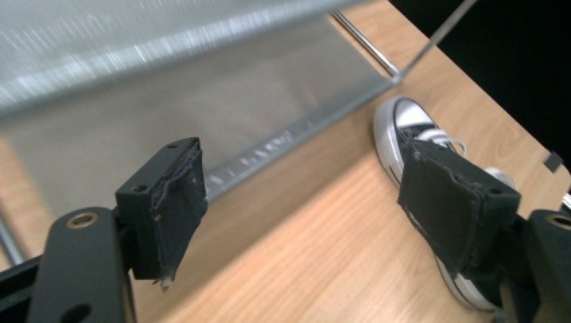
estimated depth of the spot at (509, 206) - 3 inches
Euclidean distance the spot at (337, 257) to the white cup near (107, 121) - not in this picture
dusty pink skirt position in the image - not in frame
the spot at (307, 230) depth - 11 inches
